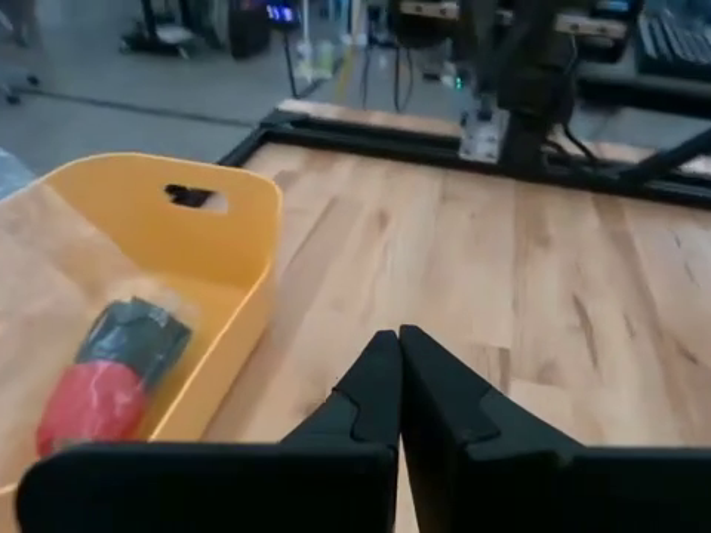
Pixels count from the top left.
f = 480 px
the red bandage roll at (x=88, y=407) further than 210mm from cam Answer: Yes
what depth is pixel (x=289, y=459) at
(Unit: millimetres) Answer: 35mm
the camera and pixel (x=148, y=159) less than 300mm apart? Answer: No
